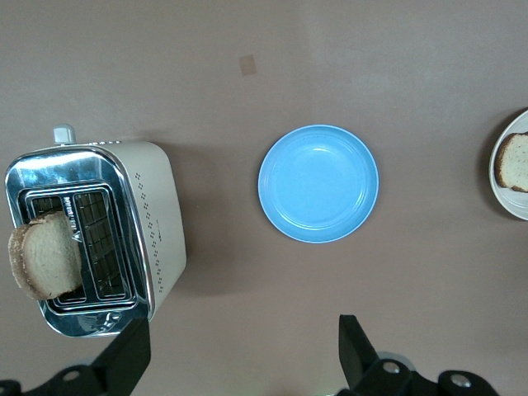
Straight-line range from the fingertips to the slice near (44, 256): 0.32 meters.
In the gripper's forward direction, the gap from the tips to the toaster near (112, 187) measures 0.22 meters.
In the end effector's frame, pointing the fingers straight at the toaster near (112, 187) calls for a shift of 0.17 meters to the left and 0.06 meters up.
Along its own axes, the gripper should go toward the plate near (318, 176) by 0.10 meters to the right and 0.07 meters up.
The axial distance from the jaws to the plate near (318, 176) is 0.38 meters.
